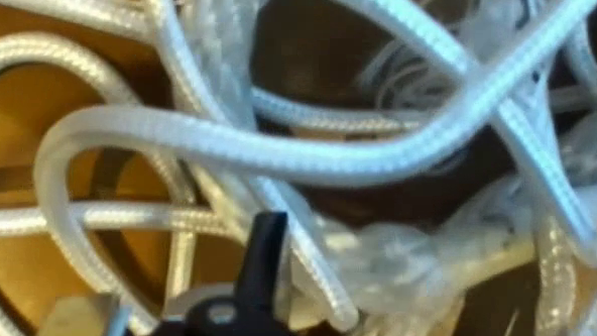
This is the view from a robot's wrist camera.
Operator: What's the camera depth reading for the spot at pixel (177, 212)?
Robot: 0.176 m
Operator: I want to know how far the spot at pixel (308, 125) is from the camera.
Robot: 0.173 m
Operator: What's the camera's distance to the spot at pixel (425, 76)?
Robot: 0.169 m
